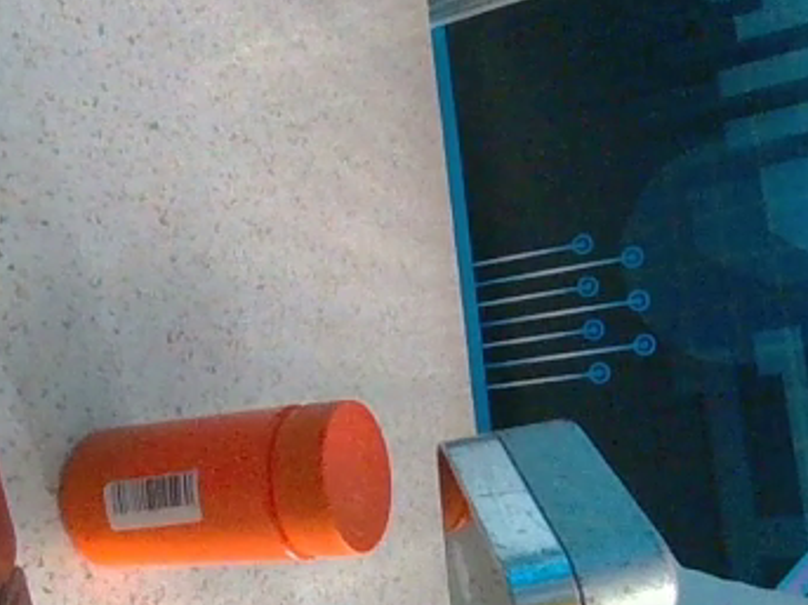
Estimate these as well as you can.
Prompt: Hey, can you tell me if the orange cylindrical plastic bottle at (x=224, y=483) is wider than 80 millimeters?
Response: No

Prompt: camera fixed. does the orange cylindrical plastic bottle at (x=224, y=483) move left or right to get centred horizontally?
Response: Right

